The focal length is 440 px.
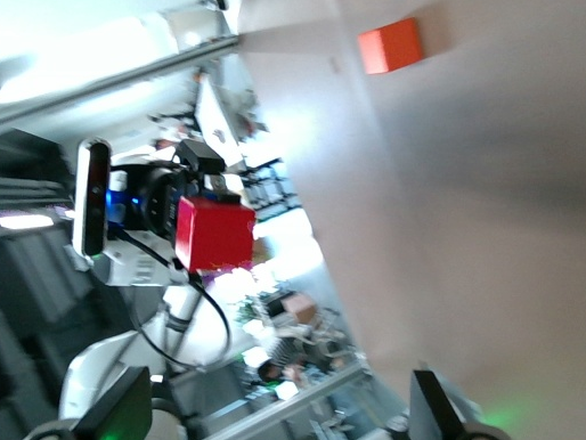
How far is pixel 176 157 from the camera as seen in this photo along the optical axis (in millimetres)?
423

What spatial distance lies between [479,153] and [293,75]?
59.6cm

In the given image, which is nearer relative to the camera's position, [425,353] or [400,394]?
[425,353]

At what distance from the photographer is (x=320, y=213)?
124.7cm

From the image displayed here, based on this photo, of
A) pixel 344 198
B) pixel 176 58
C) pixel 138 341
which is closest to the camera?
pixel 138 341

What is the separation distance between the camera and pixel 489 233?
0.522m

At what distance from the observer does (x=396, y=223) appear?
781mm

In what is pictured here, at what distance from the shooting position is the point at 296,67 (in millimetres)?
942

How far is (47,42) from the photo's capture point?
307.9cm

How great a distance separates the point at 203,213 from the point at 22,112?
46.73 inches

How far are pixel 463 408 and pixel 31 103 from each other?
1.334 m

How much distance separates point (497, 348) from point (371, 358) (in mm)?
853

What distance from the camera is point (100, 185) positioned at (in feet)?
1.187

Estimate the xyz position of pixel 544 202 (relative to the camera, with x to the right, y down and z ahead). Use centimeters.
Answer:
(24.4, -1.7, 41.5)

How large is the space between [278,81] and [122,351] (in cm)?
72.2

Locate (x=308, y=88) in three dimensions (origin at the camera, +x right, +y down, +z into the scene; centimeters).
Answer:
(3.3, -27.6, 92.2)

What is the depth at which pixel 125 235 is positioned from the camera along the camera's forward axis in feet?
1.287

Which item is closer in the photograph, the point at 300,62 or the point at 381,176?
the point at 381,176

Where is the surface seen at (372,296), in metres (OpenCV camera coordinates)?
(0.202, 0.196, 1.115)

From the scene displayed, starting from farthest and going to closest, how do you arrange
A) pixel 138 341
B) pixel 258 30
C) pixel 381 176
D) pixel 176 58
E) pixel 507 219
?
pixel 176 58 → pixel 258 30 → pixel 381 176 → pixel 138 341 → pixel 507 219

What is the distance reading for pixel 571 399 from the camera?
49.9 cm

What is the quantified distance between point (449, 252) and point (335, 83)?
0.357 m

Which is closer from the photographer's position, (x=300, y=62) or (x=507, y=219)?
(x=507, y=219)
